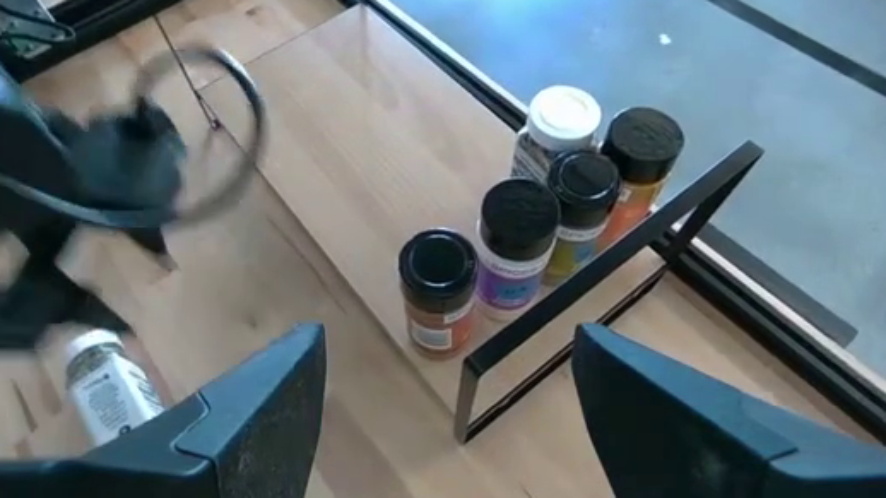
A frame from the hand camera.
> During a left-to-right gripper sweep in the camera's view, is the white-lidded jar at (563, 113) reached after or before the gripper's present spot?
after
> Which of the gripper's sides, right or left, faces the white-lidded jar from the wrist camera's view?
right
